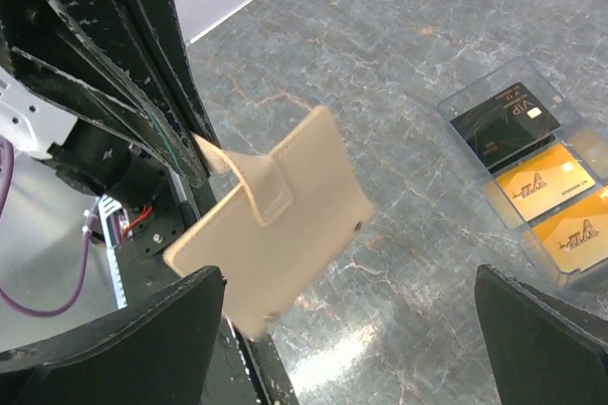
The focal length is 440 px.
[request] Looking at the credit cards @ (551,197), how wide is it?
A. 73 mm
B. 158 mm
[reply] A
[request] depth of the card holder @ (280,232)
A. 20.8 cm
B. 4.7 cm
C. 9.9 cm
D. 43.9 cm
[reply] A
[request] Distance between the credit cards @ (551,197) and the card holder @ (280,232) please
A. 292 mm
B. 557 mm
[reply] A
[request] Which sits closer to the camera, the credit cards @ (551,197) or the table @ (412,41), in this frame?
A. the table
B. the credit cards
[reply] B
